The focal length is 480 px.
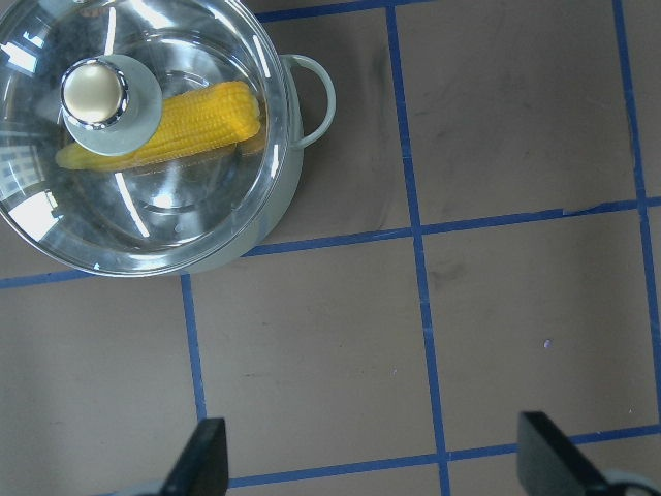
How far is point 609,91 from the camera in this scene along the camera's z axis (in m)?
0.489

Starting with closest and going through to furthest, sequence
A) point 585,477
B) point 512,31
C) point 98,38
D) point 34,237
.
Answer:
point 585,477, point 34,237, point 98,38, point 512,31

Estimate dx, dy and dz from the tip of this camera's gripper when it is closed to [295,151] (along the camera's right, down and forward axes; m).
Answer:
(-0.045, -0.138, 0.238)

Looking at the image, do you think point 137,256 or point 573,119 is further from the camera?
point 573,119

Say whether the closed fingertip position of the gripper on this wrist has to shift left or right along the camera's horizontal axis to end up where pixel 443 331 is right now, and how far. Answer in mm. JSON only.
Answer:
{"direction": "right", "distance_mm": 100}

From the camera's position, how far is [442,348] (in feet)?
1.627

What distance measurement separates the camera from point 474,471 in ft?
1.638

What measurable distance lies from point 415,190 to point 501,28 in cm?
18.7

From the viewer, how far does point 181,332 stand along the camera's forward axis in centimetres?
49.4

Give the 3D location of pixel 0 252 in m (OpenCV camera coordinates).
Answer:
(-0.348, 0.008, 0.491)

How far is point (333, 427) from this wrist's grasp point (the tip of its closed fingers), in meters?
0.362

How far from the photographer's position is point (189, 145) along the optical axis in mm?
407

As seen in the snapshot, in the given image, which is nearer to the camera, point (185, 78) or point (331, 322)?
point (185, 78)

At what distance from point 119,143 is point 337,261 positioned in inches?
9.58

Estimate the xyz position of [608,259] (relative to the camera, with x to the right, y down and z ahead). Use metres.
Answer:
(0.282, 0.016, 0.494)

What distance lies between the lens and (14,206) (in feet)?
1.183

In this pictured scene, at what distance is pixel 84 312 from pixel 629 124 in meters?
0.596

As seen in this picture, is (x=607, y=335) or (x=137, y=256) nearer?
(x=137, y=256)

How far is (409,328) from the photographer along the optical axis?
1.624 ft

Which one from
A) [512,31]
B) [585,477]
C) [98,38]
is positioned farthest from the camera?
[512,31]

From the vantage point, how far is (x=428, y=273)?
494 mm

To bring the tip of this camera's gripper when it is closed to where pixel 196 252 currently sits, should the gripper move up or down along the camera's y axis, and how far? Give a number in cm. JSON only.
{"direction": "up", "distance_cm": 5.4}

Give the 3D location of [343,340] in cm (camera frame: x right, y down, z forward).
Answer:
(0.7, 9.9, 49.5)

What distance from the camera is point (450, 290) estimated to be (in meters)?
0.494

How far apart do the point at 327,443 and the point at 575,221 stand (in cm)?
34.6

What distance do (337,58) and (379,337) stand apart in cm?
29.0

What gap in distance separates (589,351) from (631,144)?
220 millimetres
